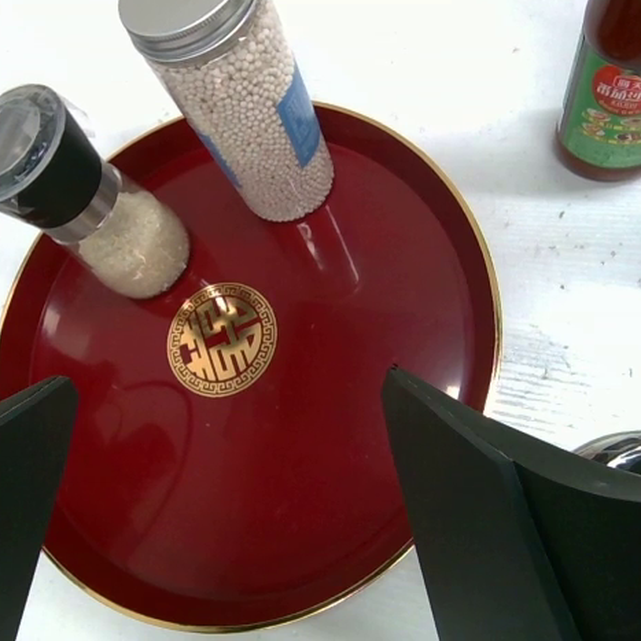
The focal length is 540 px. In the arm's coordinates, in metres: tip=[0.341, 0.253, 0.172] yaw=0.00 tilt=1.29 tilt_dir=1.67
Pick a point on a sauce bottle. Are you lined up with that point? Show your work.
Sauce bottle: pixel (619, 126)
Where the gripper would land, going straight down: (341, 458)
Gap right in the picture: about 0.145 m
Gap up in the picture: about 0.125 m
Picture right, in the arm's axes = (cos(yaw), sin(yaw)) = (cos(0.00), sin(0.00)) = (1.000, 0.000)
Picture up, in the arm's axes = (-sin(yaw), cos(yaw)) = (0.000, 1.000)
Move = gap right * picture right + gap up * picture up = 0.145 * (1.000, 0.000) + 0.125 * (0.000, 1.000) = (0.145, 0.125) m
Goal = tip + move = (0.341, 0.253) + (0.145, 0.125) = (0.486, 0.378) m
Length of the move = sqrt(0.145^2 + 0.125^2) = 0.191 m
Lined up (within 0.02 m)? 0.191 >= 0.02, so no
